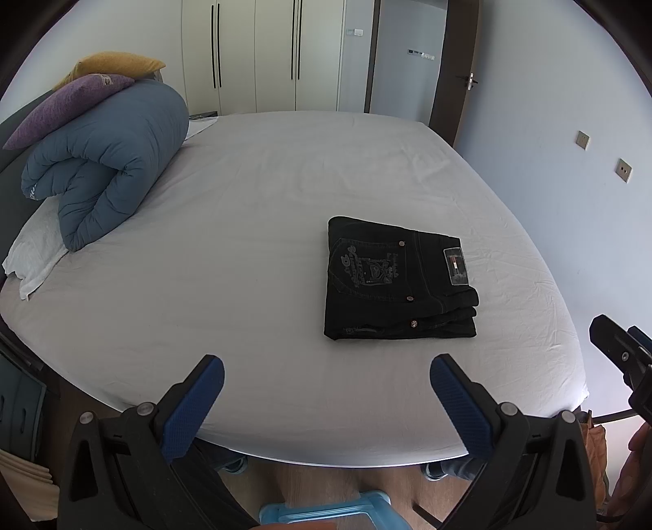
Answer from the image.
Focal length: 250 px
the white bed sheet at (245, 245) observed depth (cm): 50
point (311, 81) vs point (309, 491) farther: point (311, 81)
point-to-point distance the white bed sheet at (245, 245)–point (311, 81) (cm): 260
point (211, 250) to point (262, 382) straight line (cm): 30
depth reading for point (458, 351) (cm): 35
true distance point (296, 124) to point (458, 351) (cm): 127
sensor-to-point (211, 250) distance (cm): 49
